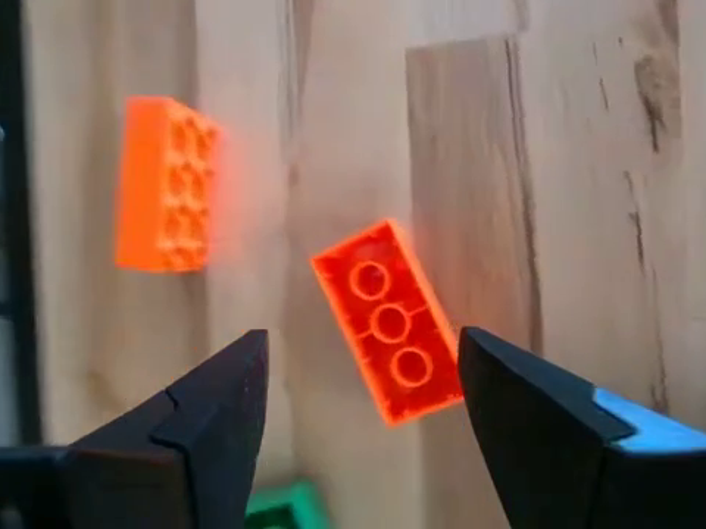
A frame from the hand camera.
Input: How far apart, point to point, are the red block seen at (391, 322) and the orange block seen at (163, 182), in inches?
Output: 3.7 in
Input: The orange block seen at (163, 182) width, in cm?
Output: 3.9 cm
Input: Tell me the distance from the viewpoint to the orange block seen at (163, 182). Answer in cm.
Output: 17.1 cm
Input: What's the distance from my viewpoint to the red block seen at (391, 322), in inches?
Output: 6.2 in
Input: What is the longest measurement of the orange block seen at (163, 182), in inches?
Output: 2.5 in
